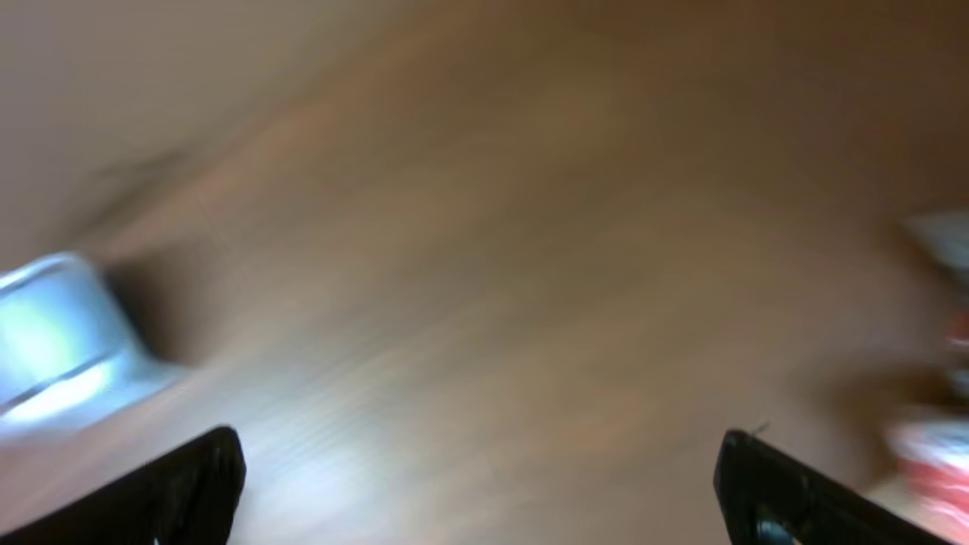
[INFO] tool tip to the scanner located at (61, 356) (cm): 40.6
